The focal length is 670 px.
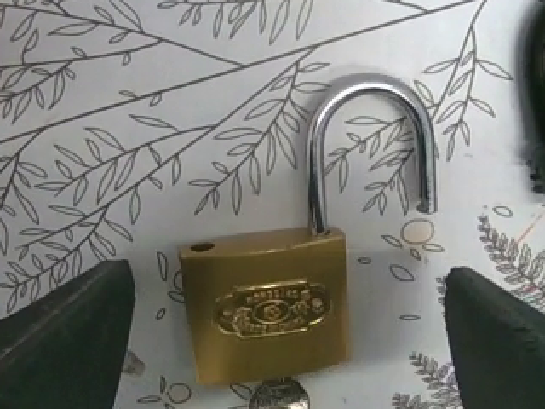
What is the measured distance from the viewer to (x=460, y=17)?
0.490 ft

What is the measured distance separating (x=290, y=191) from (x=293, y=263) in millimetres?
20

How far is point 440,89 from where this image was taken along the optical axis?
0.15 meters

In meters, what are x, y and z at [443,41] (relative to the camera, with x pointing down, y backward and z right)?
(-0.037, -0.150, 0.039)

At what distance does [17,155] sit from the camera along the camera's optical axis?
0.14m

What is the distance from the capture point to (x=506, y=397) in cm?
10.5

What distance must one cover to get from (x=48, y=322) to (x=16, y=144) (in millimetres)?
51

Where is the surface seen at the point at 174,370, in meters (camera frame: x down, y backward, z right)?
(0.040, -0.160, -0.023)

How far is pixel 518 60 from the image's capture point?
0.15 m

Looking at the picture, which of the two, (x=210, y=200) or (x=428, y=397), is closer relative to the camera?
(x=210, y=200)

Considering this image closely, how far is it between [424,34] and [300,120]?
3.4 centimetres

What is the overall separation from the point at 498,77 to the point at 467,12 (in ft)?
0.06

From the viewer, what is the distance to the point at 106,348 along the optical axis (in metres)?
0.14

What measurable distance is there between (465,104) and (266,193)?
0.167 ft

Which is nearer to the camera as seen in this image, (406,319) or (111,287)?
(111,287)

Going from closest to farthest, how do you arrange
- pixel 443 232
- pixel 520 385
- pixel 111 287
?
pixel 520 385 < pixel 111 287 < pixel 443 232

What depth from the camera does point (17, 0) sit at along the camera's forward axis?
0.447 ft

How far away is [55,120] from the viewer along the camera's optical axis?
0.14 meters

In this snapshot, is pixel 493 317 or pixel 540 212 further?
pixel 540 212

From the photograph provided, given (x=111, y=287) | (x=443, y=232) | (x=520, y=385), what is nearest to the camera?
(x=520, y=385)

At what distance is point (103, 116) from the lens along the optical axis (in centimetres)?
14.4

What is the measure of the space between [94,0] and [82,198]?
42mm

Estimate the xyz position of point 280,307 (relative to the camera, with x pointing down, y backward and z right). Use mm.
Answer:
(22, -143, 2)
